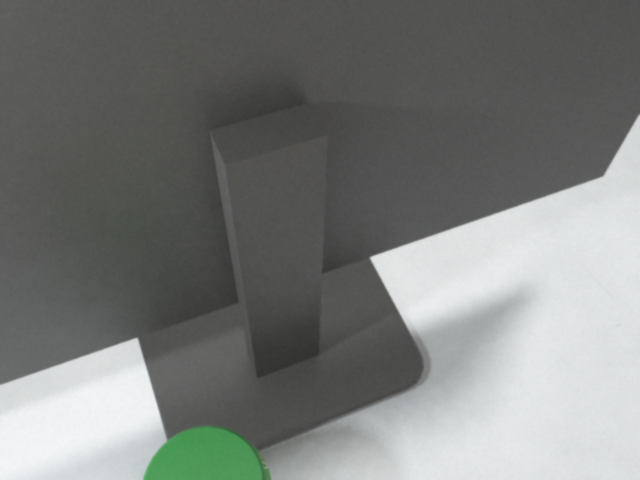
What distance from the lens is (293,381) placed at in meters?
0.55

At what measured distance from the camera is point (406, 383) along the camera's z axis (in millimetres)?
552

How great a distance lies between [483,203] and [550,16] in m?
0.17

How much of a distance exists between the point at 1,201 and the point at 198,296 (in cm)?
16.8

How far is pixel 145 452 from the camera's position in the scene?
1.726 ft

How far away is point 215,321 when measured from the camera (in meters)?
0.58

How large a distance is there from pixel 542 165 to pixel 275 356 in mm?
256

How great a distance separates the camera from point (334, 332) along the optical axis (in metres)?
0.58

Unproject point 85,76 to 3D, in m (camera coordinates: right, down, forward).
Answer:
(-0.101, -0.071, 0.288)

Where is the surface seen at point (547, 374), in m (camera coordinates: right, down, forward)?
(0.194, 0.115, 0.569)

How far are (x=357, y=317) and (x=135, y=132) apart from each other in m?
0.31

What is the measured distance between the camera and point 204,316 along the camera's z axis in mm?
583

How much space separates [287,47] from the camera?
320 mm

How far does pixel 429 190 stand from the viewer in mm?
476

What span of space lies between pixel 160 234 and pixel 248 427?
206 millimetres

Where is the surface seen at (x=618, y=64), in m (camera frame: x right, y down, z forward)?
(0.198, -0.117, 0.443)

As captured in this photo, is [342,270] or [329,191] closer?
[329,191]

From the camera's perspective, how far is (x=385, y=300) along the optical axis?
595 mm

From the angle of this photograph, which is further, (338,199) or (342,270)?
(342,270)

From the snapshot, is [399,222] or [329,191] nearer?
[329,191]

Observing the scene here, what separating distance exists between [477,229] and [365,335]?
16.7 cm

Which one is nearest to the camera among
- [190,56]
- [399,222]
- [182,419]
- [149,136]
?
[190,56]

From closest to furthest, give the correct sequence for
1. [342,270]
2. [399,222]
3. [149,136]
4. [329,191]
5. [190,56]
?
1. [190,56]
2. [149,136]
3. [329,191]
4. [399,222]
5. [342,270]
